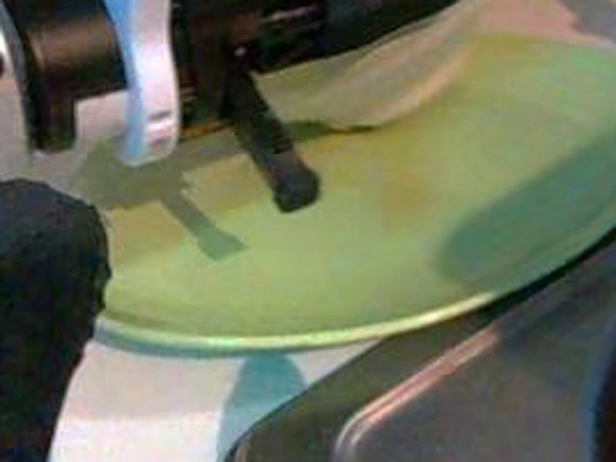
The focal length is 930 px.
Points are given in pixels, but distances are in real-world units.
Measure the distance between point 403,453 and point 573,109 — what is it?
0.169m

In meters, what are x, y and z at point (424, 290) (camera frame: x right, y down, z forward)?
(0.035, 0.018, 0.282)

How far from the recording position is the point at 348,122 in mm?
361

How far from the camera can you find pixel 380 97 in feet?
1.159

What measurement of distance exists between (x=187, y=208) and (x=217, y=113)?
0.296 feet

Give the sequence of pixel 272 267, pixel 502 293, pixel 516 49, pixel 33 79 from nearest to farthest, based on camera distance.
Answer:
pixel 33 79 → pixel 502 293 → pixel 272 267 → pixel 516 49

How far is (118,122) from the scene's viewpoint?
0.820 feet

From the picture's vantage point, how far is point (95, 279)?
0.103 metres

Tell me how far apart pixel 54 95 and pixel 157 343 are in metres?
0.099

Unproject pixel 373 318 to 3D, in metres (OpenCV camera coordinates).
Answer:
(0.019, 0.025, 0.276)

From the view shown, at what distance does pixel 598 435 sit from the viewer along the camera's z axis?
23.8 centimetres

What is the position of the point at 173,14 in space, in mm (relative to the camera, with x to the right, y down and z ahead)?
(-36, -57, 240)

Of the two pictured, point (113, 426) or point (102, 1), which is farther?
point (113, 426)

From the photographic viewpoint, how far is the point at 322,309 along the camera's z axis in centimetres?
28.7

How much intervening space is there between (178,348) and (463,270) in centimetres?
9.3

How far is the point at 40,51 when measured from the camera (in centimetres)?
22.9

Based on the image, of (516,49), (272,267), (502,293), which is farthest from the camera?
(516,49)

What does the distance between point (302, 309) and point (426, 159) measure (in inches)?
3.61

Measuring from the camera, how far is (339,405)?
257 mm

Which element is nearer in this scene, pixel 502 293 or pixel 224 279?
pixel 502 293

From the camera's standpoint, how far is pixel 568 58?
38.2cm

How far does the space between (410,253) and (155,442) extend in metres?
0.098

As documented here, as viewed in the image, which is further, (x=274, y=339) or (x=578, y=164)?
(x=578, y=164)
